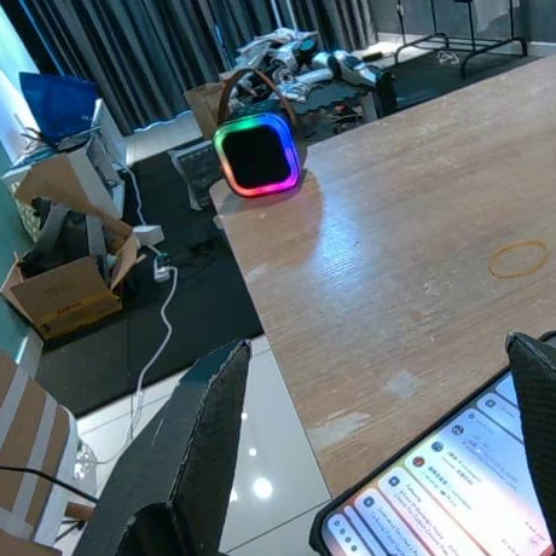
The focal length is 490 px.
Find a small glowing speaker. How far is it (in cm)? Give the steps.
Position in the image: (259, 148)
Endpoints: (214, 146), (295, 121)
Size in the image = sqrt((295 - 214)^2 + (146 - 121)^2) = 85 px
Real size: about 8.7 cm
Depth = focal length * real size / size in the image = 490 * 8.7 / 85 = 50.2 cm
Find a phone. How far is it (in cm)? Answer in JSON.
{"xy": [450, 508], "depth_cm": 18.6}
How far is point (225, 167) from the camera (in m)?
0.517
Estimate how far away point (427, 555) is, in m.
0.174
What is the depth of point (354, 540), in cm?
18.7
